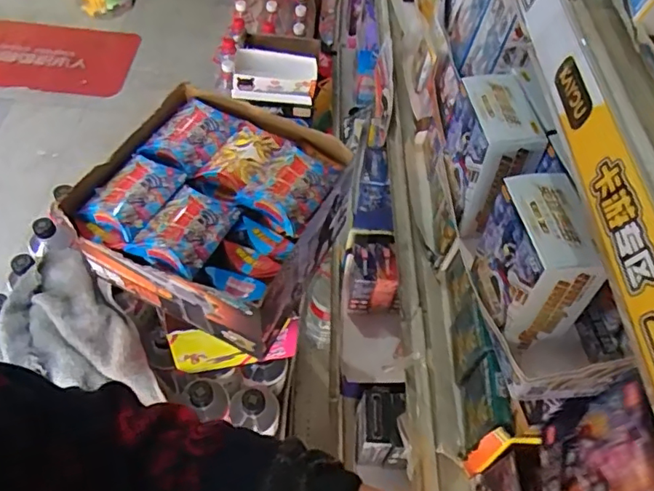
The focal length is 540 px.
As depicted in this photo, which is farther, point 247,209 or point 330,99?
point 330,99

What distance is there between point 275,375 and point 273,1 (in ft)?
4.51

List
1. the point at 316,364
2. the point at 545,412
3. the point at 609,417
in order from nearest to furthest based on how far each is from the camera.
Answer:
the point at 609,417 → the point at 545,412 → the point at 316,364

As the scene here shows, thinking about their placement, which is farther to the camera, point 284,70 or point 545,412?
point 284,70

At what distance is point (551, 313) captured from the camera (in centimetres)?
33.4

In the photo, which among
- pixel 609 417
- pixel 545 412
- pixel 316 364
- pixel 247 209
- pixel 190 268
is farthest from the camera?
pixel 316 364

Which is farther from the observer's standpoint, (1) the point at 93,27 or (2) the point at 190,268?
(1) the point at 93,27

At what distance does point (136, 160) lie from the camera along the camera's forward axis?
580 mm

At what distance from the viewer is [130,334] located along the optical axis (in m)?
0.72

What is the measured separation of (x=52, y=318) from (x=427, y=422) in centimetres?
49.5

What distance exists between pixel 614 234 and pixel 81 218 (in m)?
0.49

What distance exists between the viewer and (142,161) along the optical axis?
0.58 meters

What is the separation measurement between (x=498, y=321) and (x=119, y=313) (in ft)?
1.79

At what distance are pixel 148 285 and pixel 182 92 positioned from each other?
0.773 ft

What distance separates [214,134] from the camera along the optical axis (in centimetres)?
61.6

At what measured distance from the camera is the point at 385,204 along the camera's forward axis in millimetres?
848

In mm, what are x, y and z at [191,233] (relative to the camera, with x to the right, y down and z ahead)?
(-132, -11, 528)

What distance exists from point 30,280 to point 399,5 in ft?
2.54

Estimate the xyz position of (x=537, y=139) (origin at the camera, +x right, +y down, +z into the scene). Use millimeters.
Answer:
(139, -70, 359)

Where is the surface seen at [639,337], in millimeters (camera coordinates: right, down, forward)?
(122, 36, 215)

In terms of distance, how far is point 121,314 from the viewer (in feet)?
2.42

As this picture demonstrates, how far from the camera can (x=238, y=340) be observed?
578 millimetres

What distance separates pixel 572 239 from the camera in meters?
0.31
